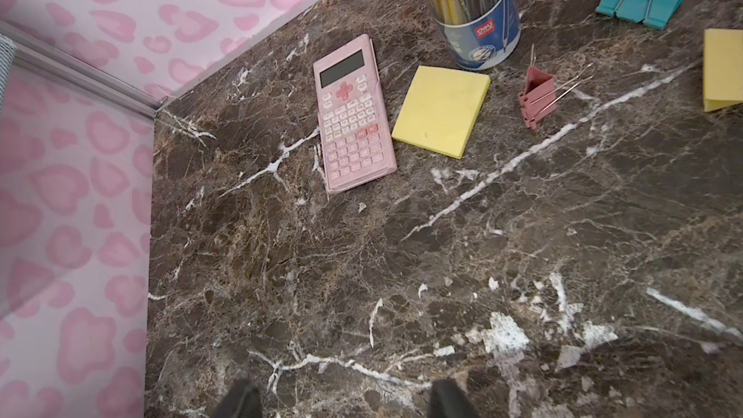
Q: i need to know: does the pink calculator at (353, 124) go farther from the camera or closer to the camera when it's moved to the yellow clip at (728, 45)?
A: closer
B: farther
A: A
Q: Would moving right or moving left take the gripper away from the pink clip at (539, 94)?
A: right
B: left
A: B
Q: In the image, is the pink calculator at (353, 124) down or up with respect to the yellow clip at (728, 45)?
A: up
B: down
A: B
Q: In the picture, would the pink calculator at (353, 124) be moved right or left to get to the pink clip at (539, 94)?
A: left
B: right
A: B
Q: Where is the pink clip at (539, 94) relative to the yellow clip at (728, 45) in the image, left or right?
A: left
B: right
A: A
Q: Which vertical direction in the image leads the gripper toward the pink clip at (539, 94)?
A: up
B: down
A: A
